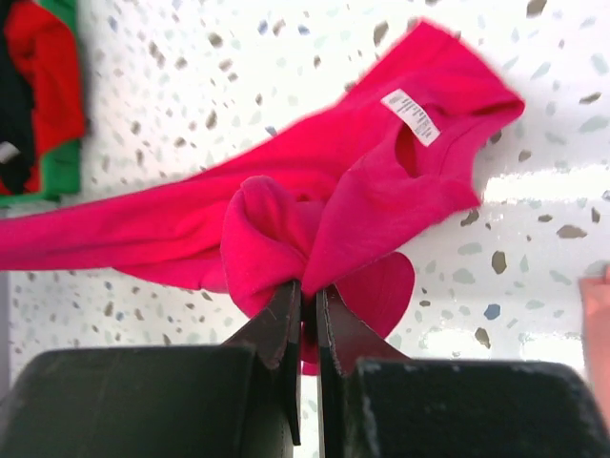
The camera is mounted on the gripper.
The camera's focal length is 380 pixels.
Query: Quick one: depth of the white neck label @ (x=410, y=114)? In cm, please. Number only.
Result: 31
Query: what's the gap in depth from the spot at (x=311, y=131) to the spot at (x=79, y=165)
In cm, please. Number only.
Result: 19
Query: Give me the range from the camera to the spot at (x=586, y=74). In cm, please. Number only.
Result: 31
Query: how far apart the spot at (x=570, y=121) and the white neck label @ (x=410, y=114)
In cm, please. Number only.
Result: 14
Query: Between the spot at (x=65, y=149) and the spot at (x=127, y=56), what's the distance? In cm, please. Number only.
Result: 17
Query: Which is more close to camera, the spot at (x=140, y=51) or the spot at (x=570, y=121)?
Result: spot at (x=570, y=121)
Query: In this picture, how far from the camera is the spot at (x=65, y=149)? In cm, please. Number only.
Result: 56
